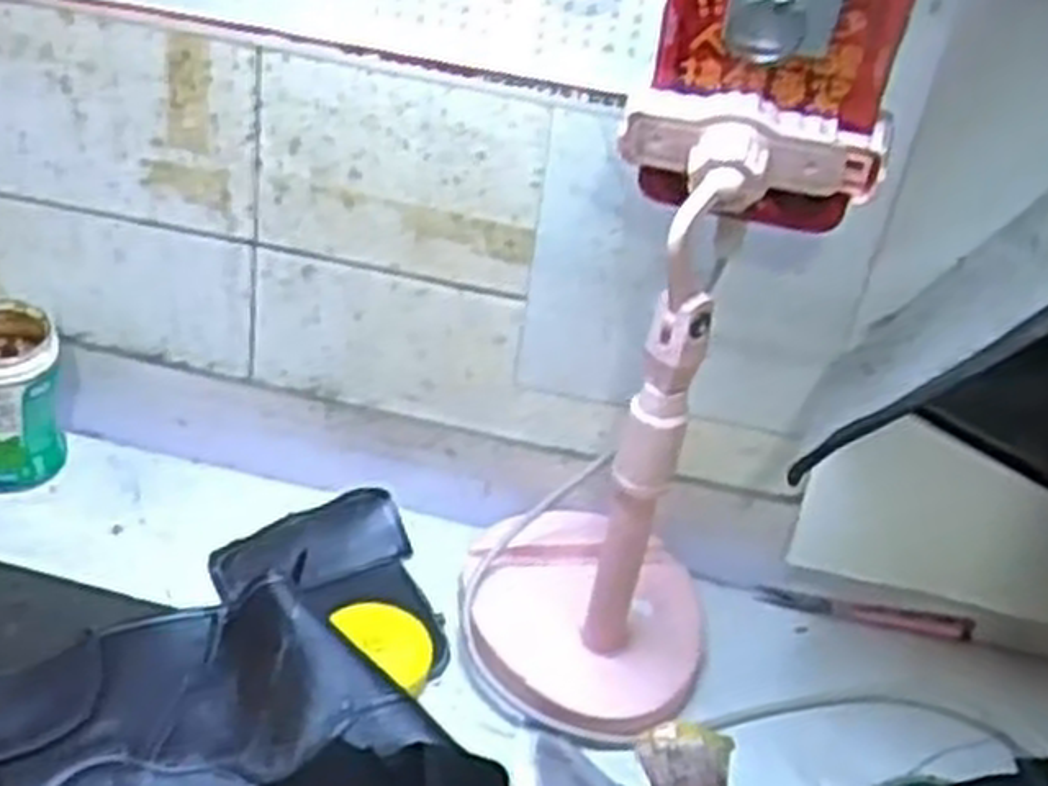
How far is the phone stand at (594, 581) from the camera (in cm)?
52.8
